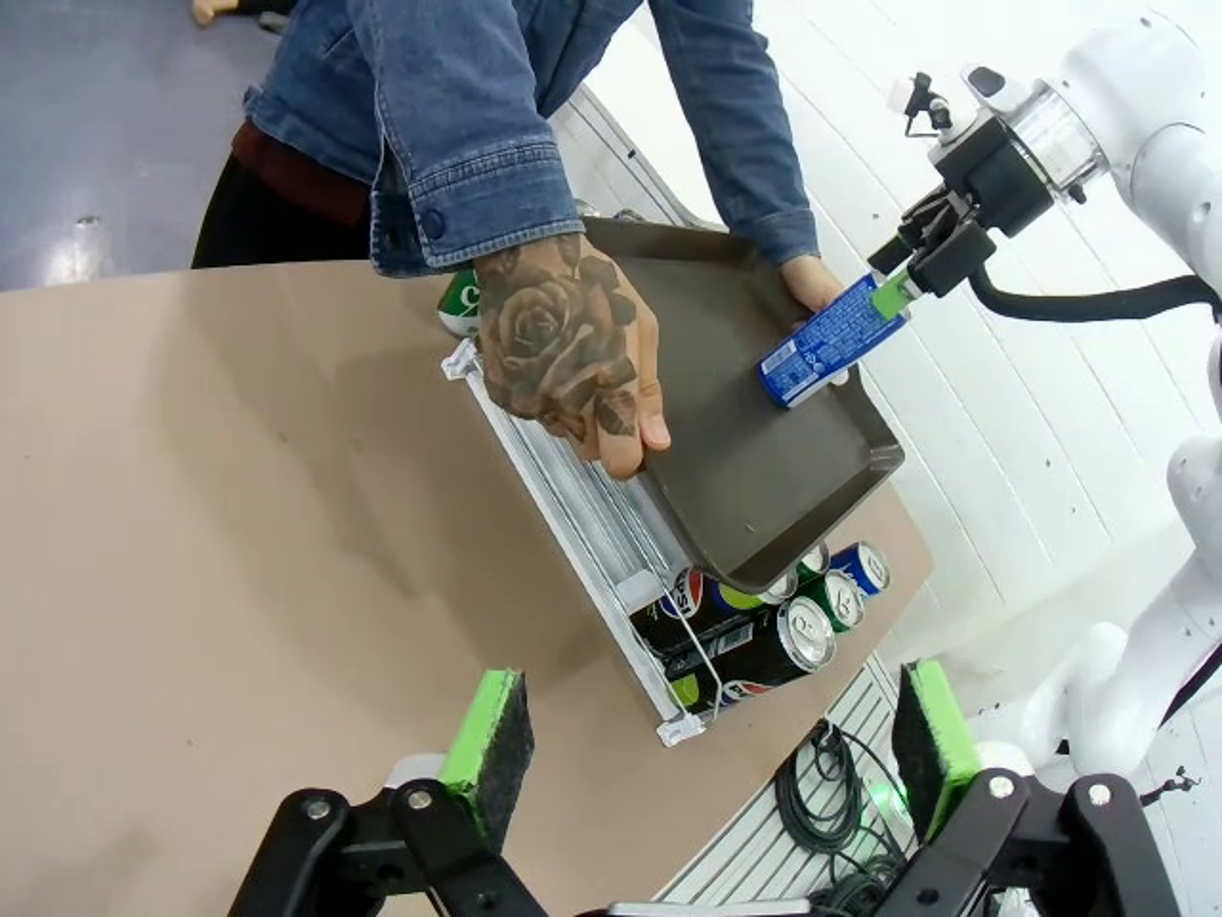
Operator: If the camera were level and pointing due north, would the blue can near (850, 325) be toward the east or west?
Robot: East
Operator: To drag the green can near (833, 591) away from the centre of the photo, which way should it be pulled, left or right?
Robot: Right
